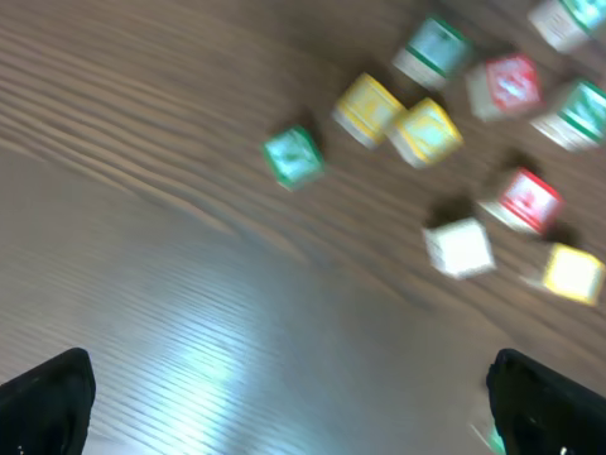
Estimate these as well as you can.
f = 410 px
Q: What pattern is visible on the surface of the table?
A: The table displays a wavy, streaked wood-grain pattern.
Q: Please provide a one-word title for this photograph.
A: Cubes
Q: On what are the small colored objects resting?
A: On a brown wooden surface
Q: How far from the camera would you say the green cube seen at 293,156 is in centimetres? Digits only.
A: 27.1
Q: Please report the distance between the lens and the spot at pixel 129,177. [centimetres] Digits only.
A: 29.8
